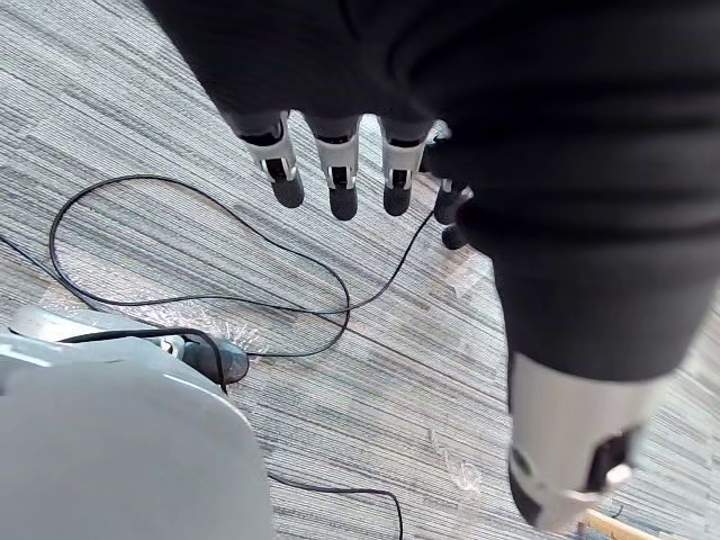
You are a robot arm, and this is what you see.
Q1. Give me the depth of the point at 426,370. In cm, please. Answer in JSON.
A1. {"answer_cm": 70.5}

Q2. How far into the scene is the point at 223,297, counting from the camera, in cm? Answer in JSON.
A2. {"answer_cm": 57.1}

Q3. The point at 12,270 or the point at 631,251, which one's closer? Answer in JSON.
A3. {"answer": "point at 631,251"}

Q4. Of the point at 428,397 and the point at 242,296, is the latter farther from the camera? Answer in JSON.
A4. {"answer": false}

Q5. Let me know whether the point at 667,149 is farther from the camera than 9 centimetres. Answer in JSON.
A5. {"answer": false}

Q6. Between the point at 242,296 and the point at 428,397, how far is it, in cm? Answer in JSON.
A6. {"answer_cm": 41.8}

